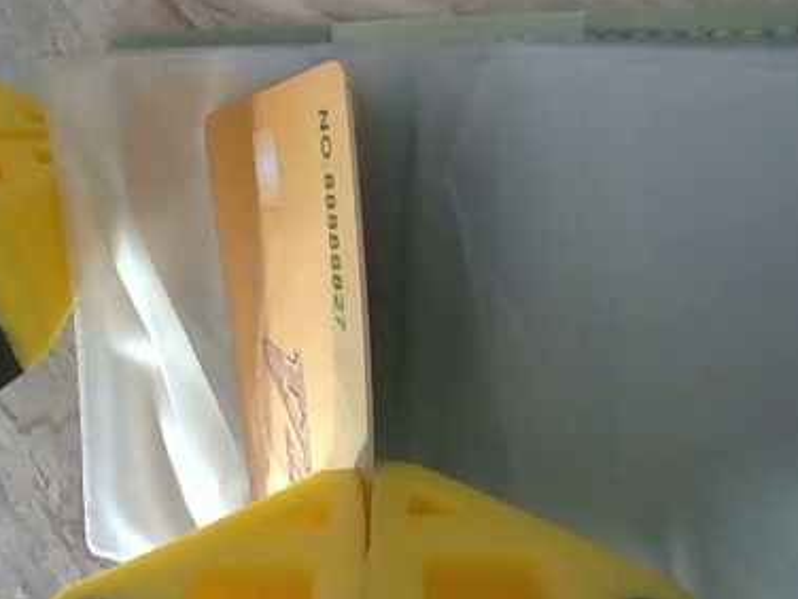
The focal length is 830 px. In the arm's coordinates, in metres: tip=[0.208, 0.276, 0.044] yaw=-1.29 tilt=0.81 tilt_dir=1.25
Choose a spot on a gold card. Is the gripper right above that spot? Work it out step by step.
Gold card: at (302, 281)
Going straight down, the gripper lands at: (489, 451)
Offset right in the image ~ -0.015 m
Offset up in the image ~ 0.025 m
Image right, in the arm's axes = (cos(yaw), sin(yaw)) = (cos(-1.29), sin(-1.29)) = (0.277, -0.961)
Image up, in the arm's axes = (-sin(yaw), cos(yaw)) = (0.961, 0.277)
Move = offset right * image right + offset up * image up = -0.015 * (0.277, -0.961) + 0.025 * (0.961, 0.277) = (0.020, 0.021) m
New position = tip + move = (0.208, 0.276) + (0.020, 0.021) = (0.228, 0.297) m
Length of the move = sqrt(0.020**2 + 0.021**2) = 0.029 m
Lined up (within 0.02 m)? 0.029 >= 0.02, so no
